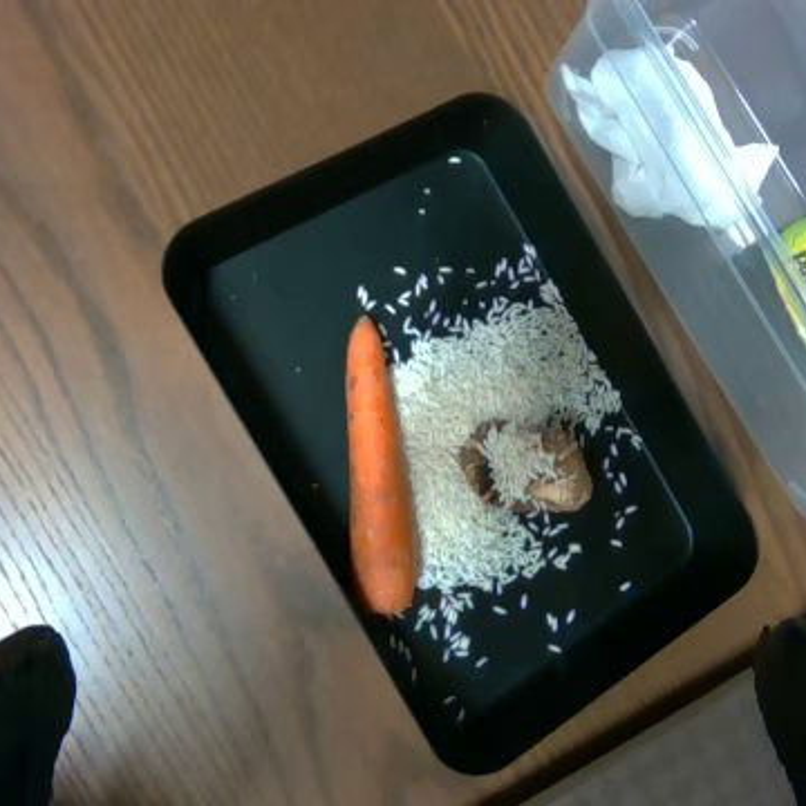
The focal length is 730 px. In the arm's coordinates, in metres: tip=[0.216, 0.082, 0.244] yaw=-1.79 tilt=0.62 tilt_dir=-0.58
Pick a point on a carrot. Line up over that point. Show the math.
Carrot: at (377, 469)
Spot straight below the gripper: (280, 537)
Offset right in the image ≈ 0.041 m
Offset up in the image ≈ 0.032 m
Image right, in the arm's axes = (cos(yaw), sin(yaw)) = (cos(-1.79), sin(-1.79)) = (-0.217, -0.976)
Image up, in the arm's axes = (-sin(yaw), cos(yaw)) = (0.976, -0.217)
Move = offset right × image right + offset up × image up = 0.041 × (-0.217, -0.976) + 0.032 × (0.976, -0.217) = (0.022, -0.047) m
New position = tip + move = (0.216, 0.082) + (0.022, -0.047) = (0.238, 0.035) m
Distance to move = √(0.022² + (-0.047)²) = 0.052 m
Already lined up (within 0.02 m)? 0.052 ≥ 0.02, so no
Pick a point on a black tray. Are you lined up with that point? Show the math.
Black tray: at (256, 267)
Spot straight below the gripper: (280, 537)
Offset right in the image ≈ -0.015 m
Offset up in the image ≈ 0.128 m
Image right, in the arm's axes = (cos(yaw), sin(yaw)) = (cos(-1.79), sin(-1.79)) = (-0.217, -0.976)
Image up, in the arm's axes = (-sin(yaw), cos(yaw)) = (0.976, -0.217)
Move = offset right × image right + offset up × image up = -0.015 × (-0.217, -0.976) + 0.128 × (0.976, -0.217) = (0.128, -0.013) m
New position = tip + move = (0.216, 0.082) + (0.128, -0.013) = (0.344, 0.069) m
Distance to move = √(0.128² + (-0.013)²) = 0.129 m
Lined up (within 0.02 m)? 0.129 ≥ 0.02, so no
